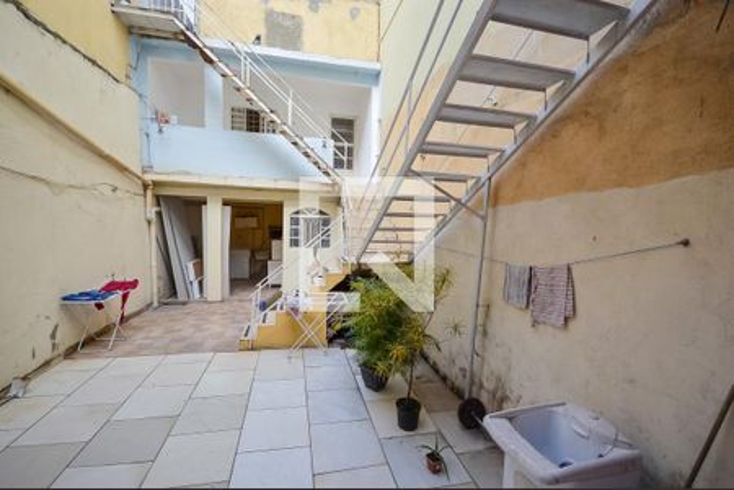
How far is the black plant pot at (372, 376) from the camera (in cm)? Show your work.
Opposite edges: (359, 368), (387, 382)
Real span ~ 29.7 cm
Span in the image = sqrt((387 - 359)**2 + (382 - 368)**2) = 31 px
Focal length ~ 340 px
Depth = focal length * real span / span in the image = 340 * 29.7 / 31 = 325.7 cm
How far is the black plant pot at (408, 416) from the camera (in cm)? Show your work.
Opposite edges: (408, 396), (408, 431)
Real span ~ 27.3 cm
Span in the image = 431 - 396 = 35 px
Depth = focal length * real span / span in the image = 340 * 27.3 / 35 = 265.2 cm
